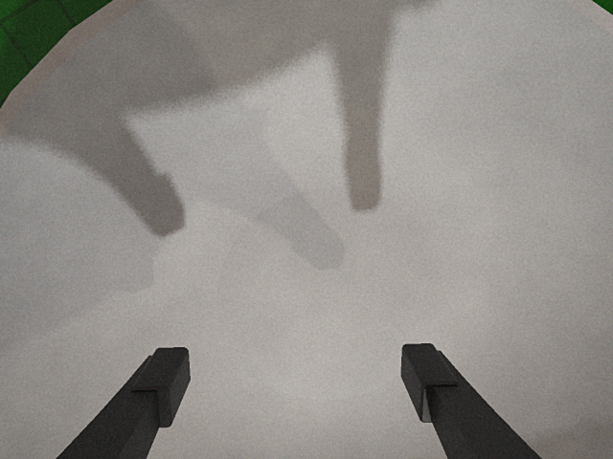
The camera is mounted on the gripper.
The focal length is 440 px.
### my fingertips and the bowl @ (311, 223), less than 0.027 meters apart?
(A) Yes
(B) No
(B)

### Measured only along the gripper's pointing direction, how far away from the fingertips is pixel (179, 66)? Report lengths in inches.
0.5 inches

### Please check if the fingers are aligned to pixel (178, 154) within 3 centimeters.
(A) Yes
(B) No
(B)

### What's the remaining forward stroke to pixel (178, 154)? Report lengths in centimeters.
2.7 centimeters

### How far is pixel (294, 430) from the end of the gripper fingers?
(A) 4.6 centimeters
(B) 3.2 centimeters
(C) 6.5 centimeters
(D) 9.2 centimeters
(C)

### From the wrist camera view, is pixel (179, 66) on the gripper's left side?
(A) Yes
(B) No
(A)

